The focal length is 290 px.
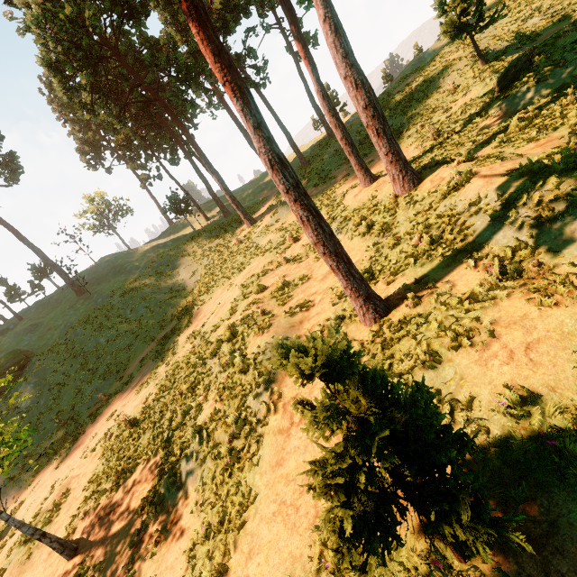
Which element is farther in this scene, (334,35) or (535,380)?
(334,35)

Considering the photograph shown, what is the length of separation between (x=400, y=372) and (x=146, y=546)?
8538mm

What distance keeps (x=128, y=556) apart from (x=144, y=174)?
4434 centimetres

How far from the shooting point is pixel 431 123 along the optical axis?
17.2 metres

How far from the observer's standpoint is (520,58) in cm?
1414

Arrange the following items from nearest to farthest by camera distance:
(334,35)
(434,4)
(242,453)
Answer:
(242,453) < (334,35) < (434,4)

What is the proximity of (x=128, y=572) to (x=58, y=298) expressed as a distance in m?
46.5

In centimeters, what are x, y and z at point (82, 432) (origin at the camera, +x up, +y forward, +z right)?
(-956, 1919, -1370)

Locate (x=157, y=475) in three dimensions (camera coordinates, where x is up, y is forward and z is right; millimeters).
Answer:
(-6631, 10227, -4650)

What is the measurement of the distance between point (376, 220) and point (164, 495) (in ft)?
40.8

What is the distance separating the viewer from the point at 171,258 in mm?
32938

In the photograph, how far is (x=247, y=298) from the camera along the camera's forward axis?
14.6m

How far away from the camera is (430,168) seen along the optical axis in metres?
11.6

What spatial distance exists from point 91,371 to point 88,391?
2.29m

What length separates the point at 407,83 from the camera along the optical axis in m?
25.8

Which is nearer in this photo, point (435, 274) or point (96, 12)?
point (435, 274)

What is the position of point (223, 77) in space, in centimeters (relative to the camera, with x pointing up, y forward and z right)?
(421, 574, -130)

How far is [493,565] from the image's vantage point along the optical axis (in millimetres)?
3350

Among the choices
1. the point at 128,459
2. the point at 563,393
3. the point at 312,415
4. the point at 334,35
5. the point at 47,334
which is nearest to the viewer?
the point at 312,415

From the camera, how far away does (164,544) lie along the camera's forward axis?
7473 millimetres

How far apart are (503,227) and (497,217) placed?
0.98 ft

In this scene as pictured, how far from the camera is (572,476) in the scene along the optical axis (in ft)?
11.1

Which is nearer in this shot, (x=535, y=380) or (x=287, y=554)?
(x=535, y=380)
